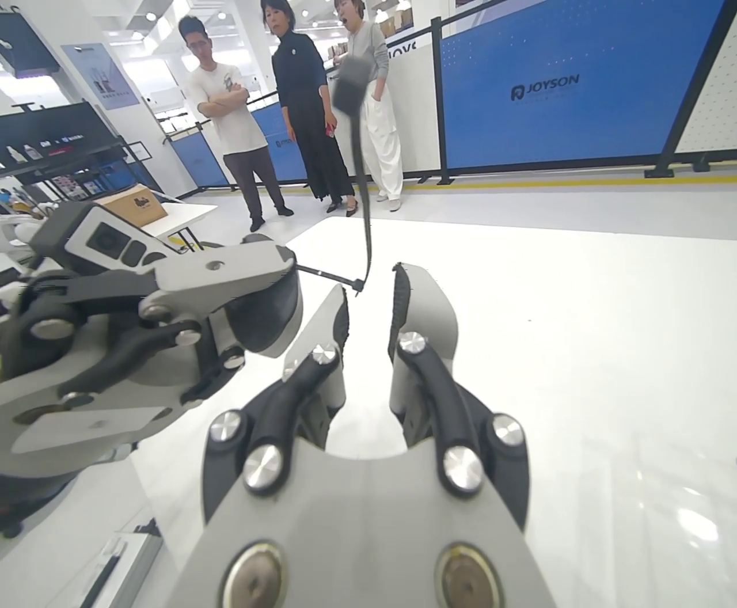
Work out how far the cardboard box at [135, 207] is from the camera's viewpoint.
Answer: 1.30 m
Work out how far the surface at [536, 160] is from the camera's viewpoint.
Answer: 2.02 m
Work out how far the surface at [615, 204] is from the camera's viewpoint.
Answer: 1.56 m
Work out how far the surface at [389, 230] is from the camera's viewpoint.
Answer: 0.57 m
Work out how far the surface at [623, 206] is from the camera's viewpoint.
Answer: 1.52 m
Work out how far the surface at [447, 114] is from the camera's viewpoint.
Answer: 2.15 m
